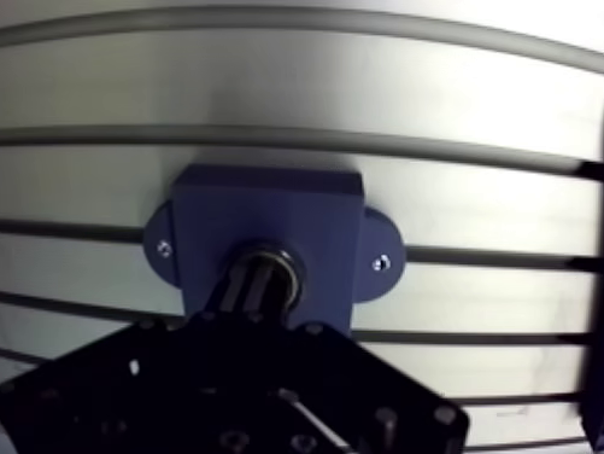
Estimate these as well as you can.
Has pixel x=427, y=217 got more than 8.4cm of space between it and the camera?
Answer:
yep
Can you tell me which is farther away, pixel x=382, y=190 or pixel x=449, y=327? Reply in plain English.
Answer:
Probably pixel x=449, y=327.
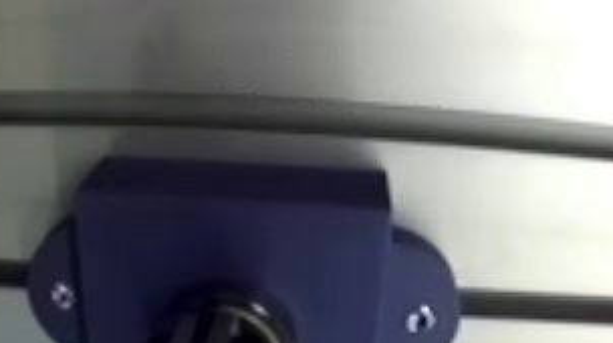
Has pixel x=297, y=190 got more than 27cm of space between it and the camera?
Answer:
nope
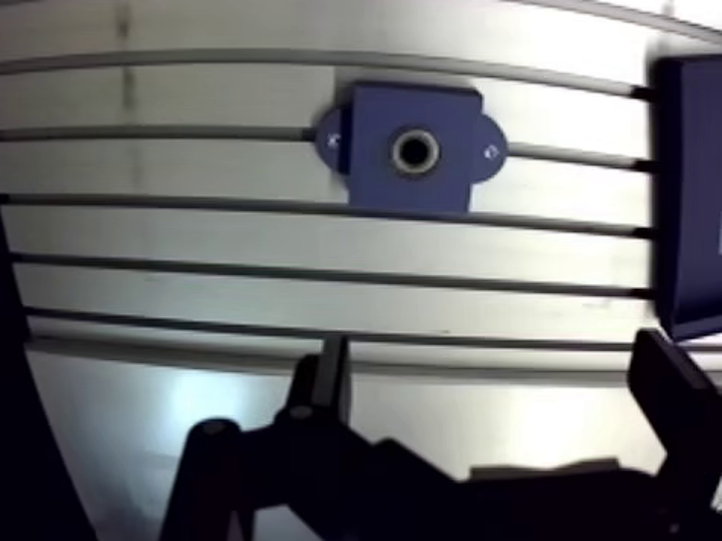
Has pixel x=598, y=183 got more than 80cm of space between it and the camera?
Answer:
nope
